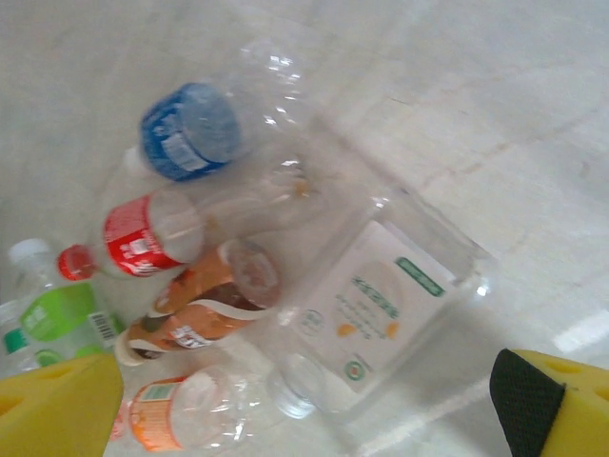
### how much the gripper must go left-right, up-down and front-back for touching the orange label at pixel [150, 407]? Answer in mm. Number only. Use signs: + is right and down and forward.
[-113, 167, 120]

